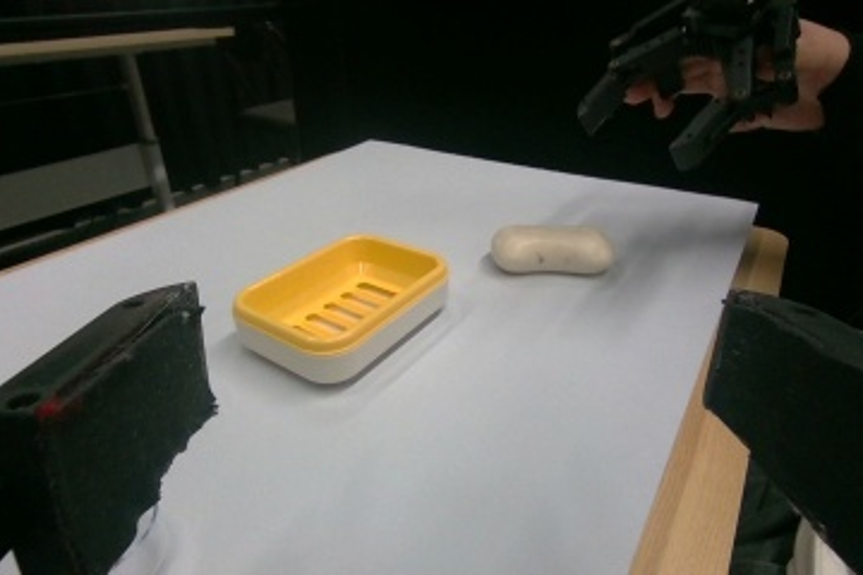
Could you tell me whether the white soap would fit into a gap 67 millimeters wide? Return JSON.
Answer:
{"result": true}
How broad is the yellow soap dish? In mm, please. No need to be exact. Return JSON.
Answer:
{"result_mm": 136}
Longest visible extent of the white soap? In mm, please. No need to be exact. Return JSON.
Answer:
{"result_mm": 91}
